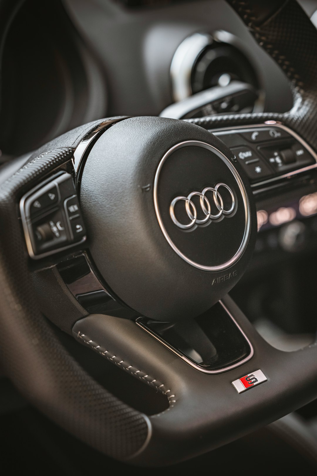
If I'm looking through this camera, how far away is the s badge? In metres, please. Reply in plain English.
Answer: The depth is 0.525 meters.
